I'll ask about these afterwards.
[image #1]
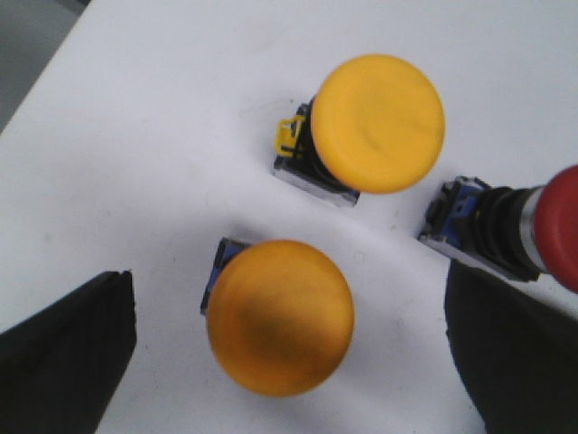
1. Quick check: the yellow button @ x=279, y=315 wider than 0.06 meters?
nope
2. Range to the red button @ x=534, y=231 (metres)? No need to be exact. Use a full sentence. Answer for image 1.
The range from the camera to the red button @ x=534, y=231 is 0.13 meters.
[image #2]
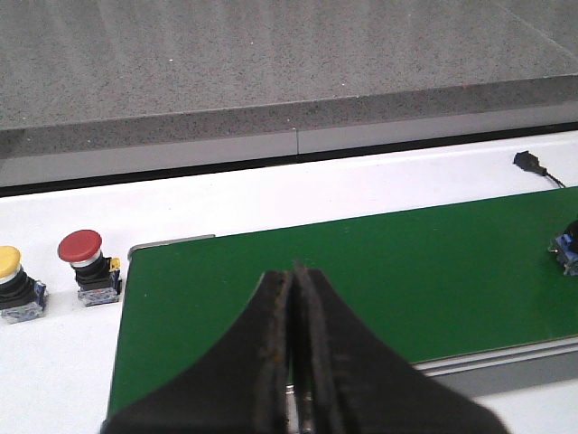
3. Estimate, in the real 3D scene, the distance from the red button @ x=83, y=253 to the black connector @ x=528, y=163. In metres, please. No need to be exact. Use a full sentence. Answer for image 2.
In the real scene, the red button @ x=83, y=253 and the black connector @ x=528, y=163 are separated by 0.52 meters, point to point.
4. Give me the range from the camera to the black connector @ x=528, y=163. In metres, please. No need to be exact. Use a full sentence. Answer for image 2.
The black connector @ x=528, y=163 lies at roughly 0.56 meters from the camera.
